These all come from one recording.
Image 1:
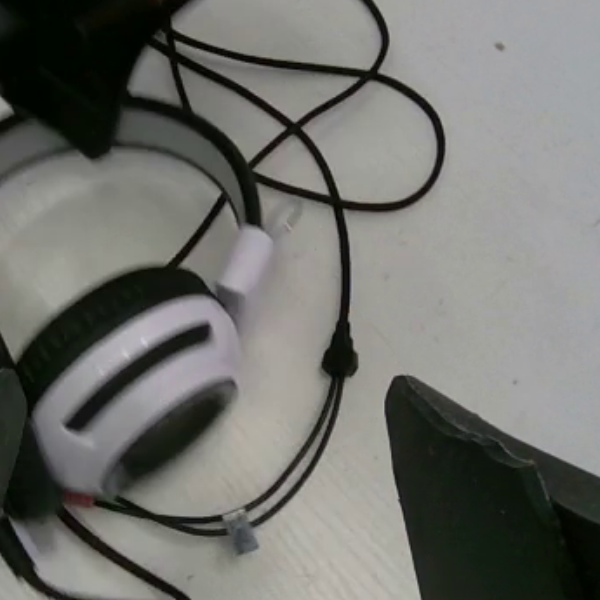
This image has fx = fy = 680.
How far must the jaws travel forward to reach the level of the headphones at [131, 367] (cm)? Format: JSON {"answer_cm": 4.4}
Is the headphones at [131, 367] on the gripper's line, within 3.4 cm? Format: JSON {"answer": false}
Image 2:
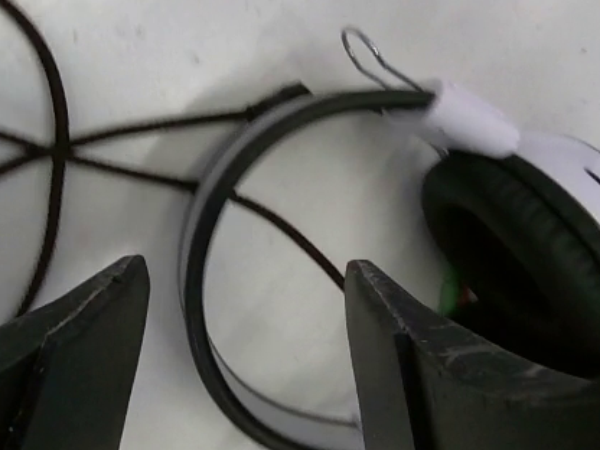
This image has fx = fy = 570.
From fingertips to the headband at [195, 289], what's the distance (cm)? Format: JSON {"answer_cm": 4.8}
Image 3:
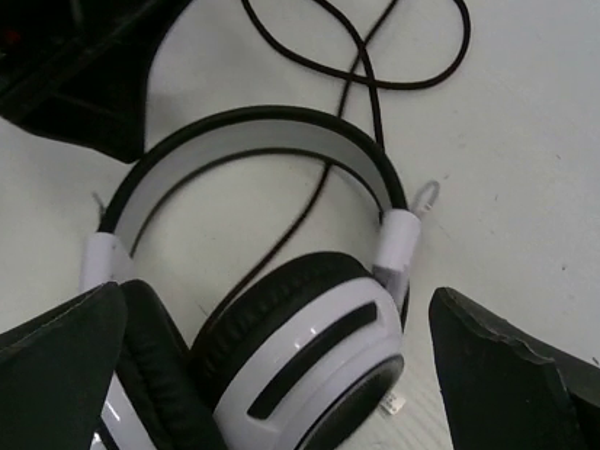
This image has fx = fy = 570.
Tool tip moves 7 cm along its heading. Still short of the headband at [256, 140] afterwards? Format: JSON {"answer": true}
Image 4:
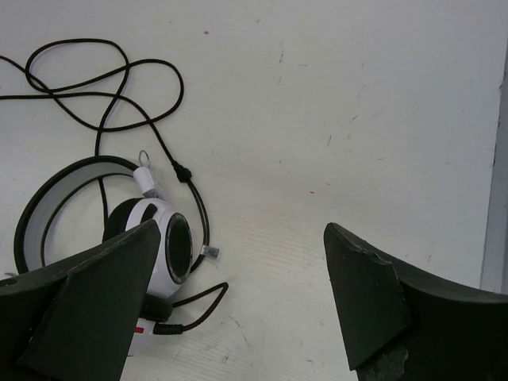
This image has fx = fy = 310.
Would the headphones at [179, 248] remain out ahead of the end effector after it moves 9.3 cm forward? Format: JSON {"answer": false}
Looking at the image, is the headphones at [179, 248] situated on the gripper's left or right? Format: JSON {"answer": "left"}
